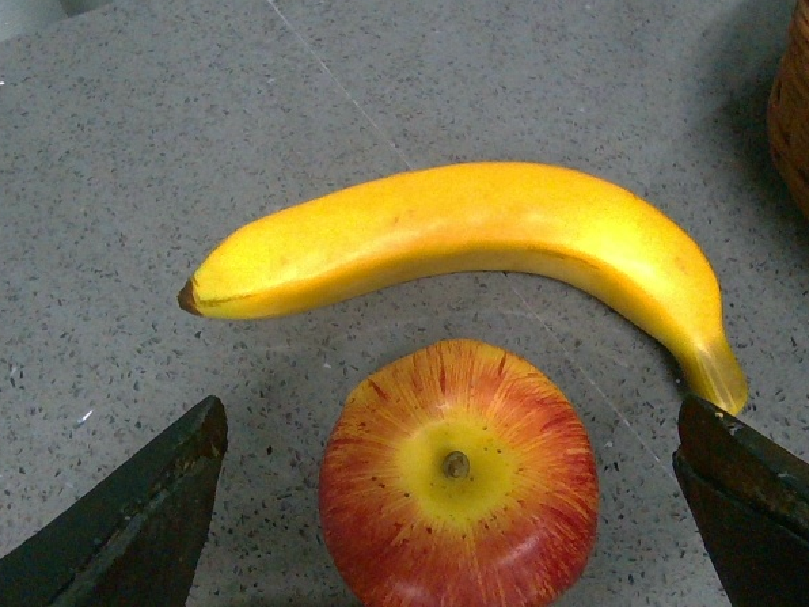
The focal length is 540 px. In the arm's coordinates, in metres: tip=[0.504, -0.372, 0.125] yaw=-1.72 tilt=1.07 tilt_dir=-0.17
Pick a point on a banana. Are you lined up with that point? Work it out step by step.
Banana: pixel (565, 226)
Where the gripper would land if it went straight down: (429, 438)
Gap right in the picture ≈ 0.051 m
Gap up in the picture ≈ 0.079 m
Picture right, in the arm's axes = (cos(yaw), sin(yaw)) = (cos(-1.72), sin(-1.72)) = (-0.149, -0.989)
Picture up, in the arm's axes = (-sin(yaw), cos(yaw)) = (0.989, -0.149)
Move = gap right · picture right + gap up · picture up = 0.051 · (-0.149, -0.989) + 0.079 · (0.989, -0.149) = (0.071, -0.062) m
Goal = tip + move = (0.504, -0.372) + (0.071, -0.062) = (0.575, -0.434) m
Length of the move = √(0.071² + (-0.062)²) = 0.094 m
Lined up (within 0.02 m)? 0.094 ≥ 0.02, so no
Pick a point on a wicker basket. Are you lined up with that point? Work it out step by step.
Wicker basket: pixel (800, 90)
Where the gripper would land if it went straight down: (429, 438)
Gap right in the picture ≈ 0.144 m
Gap up in the picture ≈ 0.135 m
Picture right, in the arm's axes = (cos(yaw), sin(yaw)) = (cos(-1.72), sin(-1.72)) = (-0.149, -0.989)
Picture up, in the arm's axes = (-sin(yaw), cos(yaw)) = (0.989, -0.149)
Move = gap right · picture right + gap up · picture up = 0.144 · (-0.149, -0.989) + 0.135 · (0.989, -0.149) = (0.112, -0.163) m
Goal = tip + move = (0.504, -0.372) + (0.112, -0.163) = (0.616, -0.535) m
Length of the move = √(0.112² + (-0.163)²) = 0.198 m
Lined up (within 0.02 m)? 0.198 ≥ 0.02, so no
